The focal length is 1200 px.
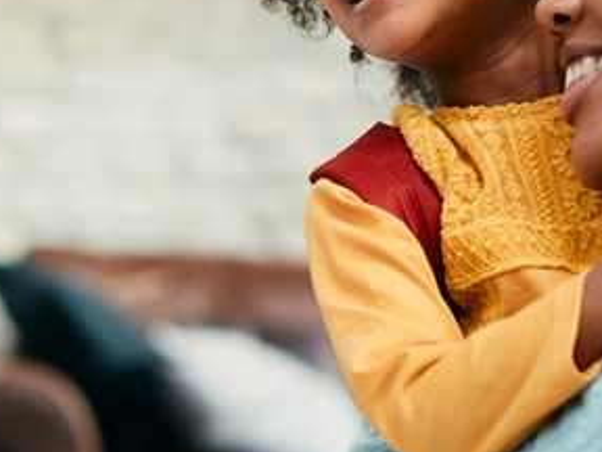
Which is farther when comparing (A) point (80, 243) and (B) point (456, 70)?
(A) point (80, 243)

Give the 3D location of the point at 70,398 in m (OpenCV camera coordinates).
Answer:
(-0.59, 0.44, 3.12)

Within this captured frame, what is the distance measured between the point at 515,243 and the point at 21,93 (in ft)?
12.6

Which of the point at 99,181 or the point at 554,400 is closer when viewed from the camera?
the point at 554,400

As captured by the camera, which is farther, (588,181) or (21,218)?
(21,218)

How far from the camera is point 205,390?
324cm

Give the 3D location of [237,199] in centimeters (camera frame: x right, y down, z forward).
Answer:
(-24, -10, 453)

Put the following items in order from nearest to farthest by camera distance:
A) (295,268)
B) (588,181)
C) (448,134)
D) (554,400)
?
1. (554,400)
2. (588,181)
3. (448,134)
4. (295,268)

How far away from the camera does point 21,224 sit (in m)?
4.50

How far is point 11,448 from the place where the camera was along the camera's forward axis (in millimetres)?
3082

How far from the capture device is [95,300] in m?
3.35

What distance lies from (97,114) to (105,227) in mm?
424

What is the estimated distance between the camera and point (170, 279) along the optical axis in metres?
3.86

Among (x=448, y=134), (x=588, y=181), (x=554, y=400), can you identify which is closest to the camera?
(x=554, y=400)

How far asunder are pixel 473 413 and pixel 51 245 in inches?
156

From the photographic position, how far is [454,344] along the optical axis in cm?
80

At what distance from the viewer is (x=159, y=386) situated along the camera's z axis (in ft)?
10.7

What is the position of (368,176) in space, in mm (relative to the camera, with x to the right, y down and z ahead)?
(54, -39, 943)

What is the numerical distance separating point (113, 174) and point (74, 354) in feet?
4.32

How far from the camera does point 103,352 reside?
127 inches

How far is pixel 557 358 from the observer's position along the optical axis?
25.3 inches

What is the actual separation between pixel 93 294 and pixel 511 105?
253 centimetres

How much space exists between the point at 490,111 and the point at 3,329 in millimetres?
3661
